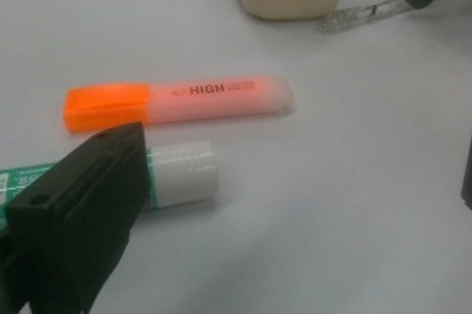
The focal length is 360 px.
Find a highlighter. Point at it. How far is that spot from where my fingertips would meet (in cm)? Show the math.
Where the fingertips would meet: pixel (301, 138), depth ≈ 11.4 cm
Highlighter: pixel (105, 105), depth ≈ 18.4 cm
Ahead = object depth - fingertip depth = 18.4 - 11.4 = 7.0 cm
Right of the fingertips ≈ -9.4 cm
Down from the fingertips ≈ -1.2 cm
Distance = √(ahead² + right² + down²) = √(7.0² + (-9.4)² + (-1.2)²) = 11.8 cm
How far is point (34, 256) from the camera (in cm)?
5.9
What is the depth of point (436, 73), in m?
0.270
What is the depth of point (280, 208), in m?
0.171
